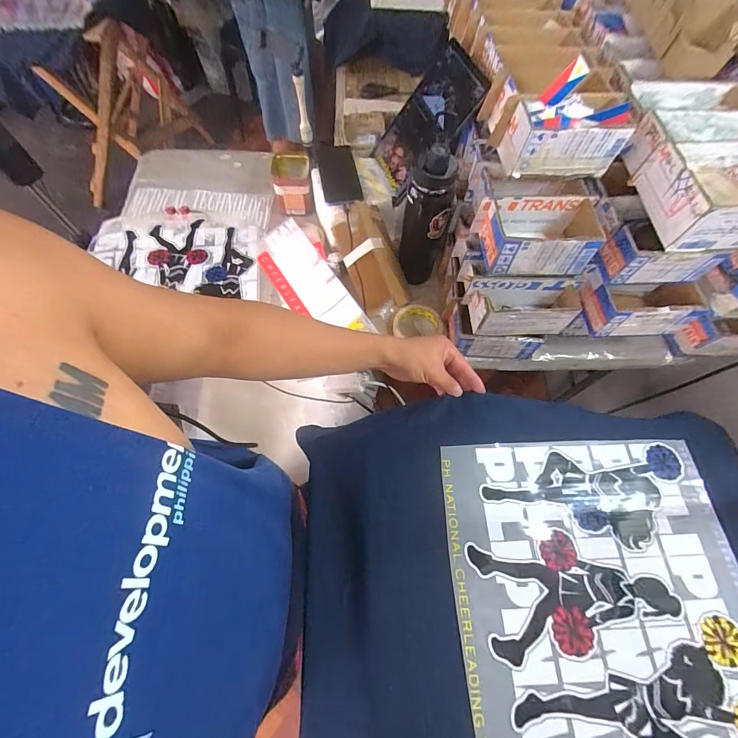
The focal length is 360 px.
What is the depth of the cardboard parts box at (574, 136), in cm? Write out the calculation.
Edge pixels: (504, 133), (633, 133)
Actual size ≈ 19.3 cm
Size in the image = 633 − 504 = 129 px
Depth = focal length × actual size / size in the image = 360 × 19.3 / 129 = 53.9 cm
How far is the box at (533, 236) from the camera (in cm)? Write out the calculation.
Edge pixels: (477, 236), (605, 236)
Actual size ≈ 20.0 cm
Size in the image = 605 − 477 = 128 px
Depth = focal length × actual size / size in the image = 360 × 20.0 / 128 = 56.2 cm
